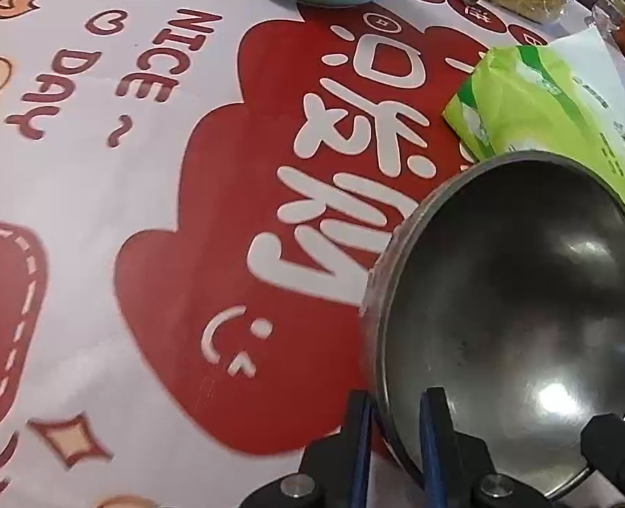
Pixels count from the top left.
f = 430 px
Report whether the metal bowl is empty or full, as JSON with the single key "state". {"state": "empty"}
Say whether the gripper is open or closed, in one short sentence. The gripper is open.
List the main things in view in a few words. Metal bowl, green packet, printed tablecloth, gripper fingers
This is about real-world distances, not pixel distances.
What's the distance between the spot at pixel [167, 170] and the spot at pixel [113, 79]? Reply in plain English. As the crow flies, the spot at pixel [167, 170] to the spot at pixel [113, 79] is 8 cm.
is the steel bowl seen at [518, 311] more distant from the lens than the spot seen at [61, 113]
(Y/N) N
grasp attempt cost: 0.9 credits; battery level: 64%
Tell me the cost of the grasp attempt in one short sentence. The grasp attempt costs 0.9 credits.
